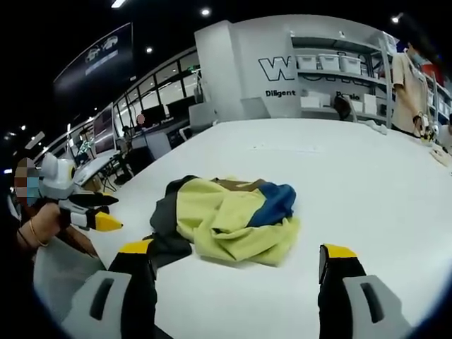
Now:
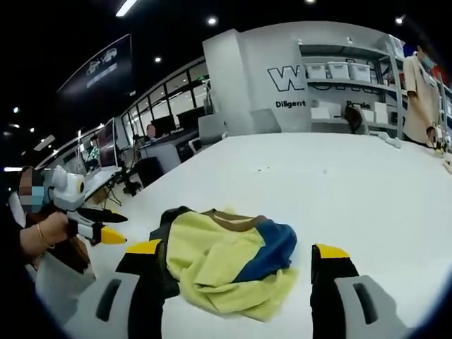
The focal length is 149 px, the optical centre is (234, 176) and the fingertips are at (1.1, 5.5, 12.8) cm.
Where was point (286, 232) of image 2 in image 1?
[286, 189]
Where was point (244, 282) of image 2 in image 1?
[256, 226]
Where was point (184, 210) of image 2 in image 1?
[190, 178]
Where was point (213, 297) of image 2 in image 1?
[228, 244]
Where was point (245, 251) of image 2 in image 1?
[252, 203]
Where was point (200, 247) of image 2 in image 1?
[210, 205]
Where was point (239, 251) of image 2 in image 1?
[248, 203]
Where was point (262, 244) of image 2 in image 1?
[265, 199]
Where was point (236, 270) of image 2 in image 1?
[248, 217]
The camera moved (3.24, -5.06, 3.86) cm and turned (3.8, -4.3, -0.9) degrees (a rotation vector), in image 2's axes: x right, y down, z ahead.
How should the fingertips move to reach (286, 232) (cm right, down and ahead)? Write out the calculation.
In image 1: (286, 189)
Lens distortion: too large to triangulate
Estimated depth ≈ 22.1 cm
Right of the camera ≈ 8.4 cm
Down from the camera ≈ 9.1 cm
From the fingertips = (right, down, depth) − fingertips = (8.4, 9.1, 22.1) − (1.1, 5.5, 12.8) = (7.3, 3.6, 9.3) cm
Between the fingers? no
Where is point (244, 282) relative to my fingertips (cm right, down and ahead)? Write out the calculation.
In image 1: (256, 226)
Lens distortion: too large to triangulate
Estimated depth ≈ 15.9 cm
Right of the camera ≈ 1.3 cm
Down from the camera ≈ 13.7 cm
From the fingertips = (right, down, depth) − fingertips = (1.3, 13.7, 15.9) − (1.1, 5.5, 12.8) = (0.2, 8.2, 3.1) cm
Between the fingers? no
